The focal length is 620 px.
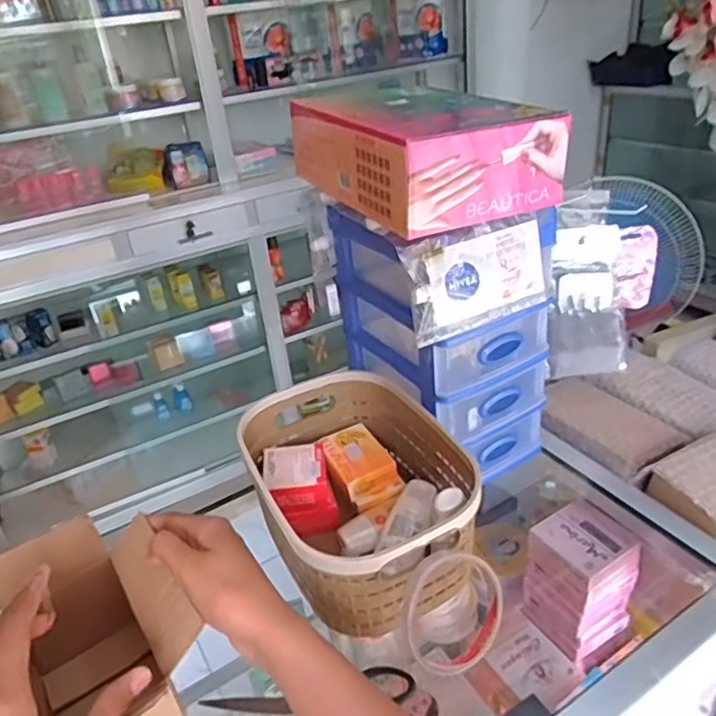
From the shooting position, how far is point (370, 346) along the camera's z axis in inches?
24.92

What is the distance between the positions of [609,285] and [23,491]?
1.863 meters

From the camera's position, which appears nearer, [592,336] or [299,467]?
[299,467]

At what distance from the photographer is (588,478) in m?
0.616

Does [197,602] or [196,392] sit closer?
[197,602]

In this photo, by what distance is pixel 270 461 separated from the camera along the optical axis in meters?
0.577

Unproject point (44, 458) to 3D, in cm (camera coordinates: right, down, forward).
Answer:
(-91.0, 29.1, 180.0)

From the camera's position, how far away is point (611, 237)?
663mm

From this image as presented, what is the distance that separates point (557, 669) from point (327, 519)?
296mm

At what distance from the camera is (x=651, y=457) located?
0.600 metres

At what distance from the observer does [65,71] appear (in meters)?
1.575

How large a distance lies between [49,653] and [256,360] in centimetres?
168.0

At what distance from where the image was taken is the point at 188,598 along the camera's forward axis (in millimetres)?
395

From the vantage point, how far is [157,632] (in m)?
0.401

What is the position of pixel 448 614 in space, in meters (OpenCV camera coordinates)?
(0.103, 0.291, 0.702)

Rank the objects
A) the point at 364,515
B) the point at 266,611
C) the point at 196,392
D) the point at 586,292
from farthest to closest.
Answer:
the point at 196,392
the point at 586,292
the point at 364,515
the point at 266,611

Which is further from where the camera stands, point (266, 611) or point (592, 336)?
point (592, 336)

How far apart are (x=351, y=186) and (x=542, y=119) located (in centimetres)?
14.9

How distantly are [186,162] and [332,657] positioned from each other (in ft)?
5.618

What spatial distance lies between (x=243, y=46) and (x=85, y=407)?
1.195m

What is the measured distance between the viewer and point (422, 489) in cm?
55.9

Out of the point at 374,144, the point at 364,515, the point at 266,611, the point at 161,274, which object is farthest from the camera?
the point at 161,274

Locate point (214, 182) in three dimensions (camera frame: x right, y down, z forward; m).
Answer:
(-0.429, -0.527, 1.864)
